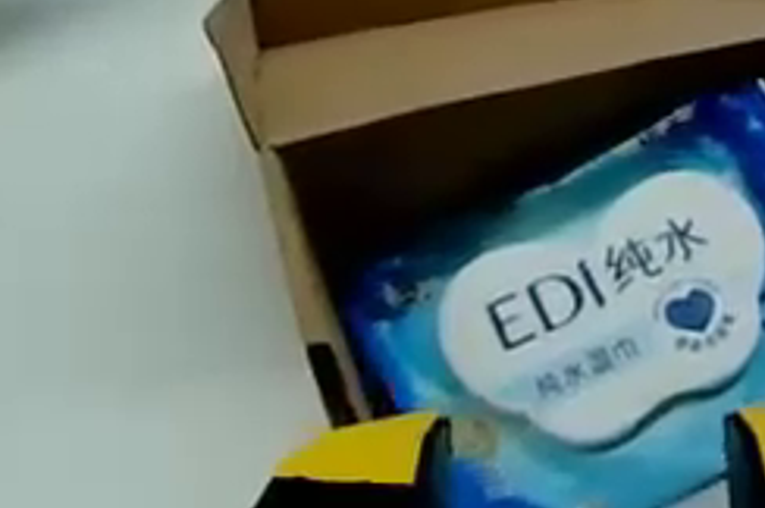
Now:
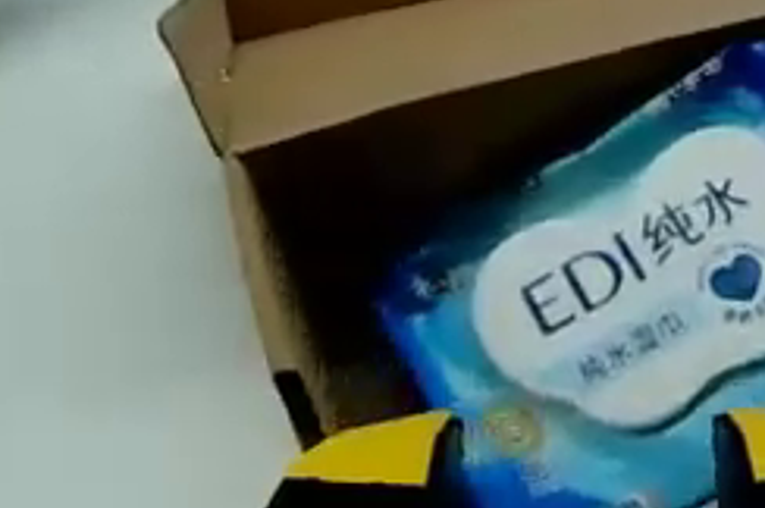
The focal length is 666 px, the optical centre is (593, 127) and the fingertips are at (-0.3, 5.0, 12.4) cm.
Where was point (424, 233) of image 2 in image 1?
[401, 245]
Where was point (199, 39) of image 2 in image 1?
[235, 39]
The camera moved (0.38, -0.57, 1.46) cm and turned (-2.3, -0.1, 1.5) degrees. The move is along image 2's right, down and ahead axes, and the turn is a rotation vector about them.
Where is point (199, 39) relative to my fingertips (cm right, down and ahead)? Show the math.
In image 1: (235, 39)
Lens distortion: too large to triangulate
Estimated depth ≈ 18.0 cm
Right of the camera ≈ -12.3 cm
Down from the camera ≈ -2.7 cm
Offset = (right, down, depth) - fingertips = (-12.3, -2.7, 18.0) - (-0.3, 5.0, 12.4) = (-12.0, -7.7, 5.6) cm
Between the fingers? no
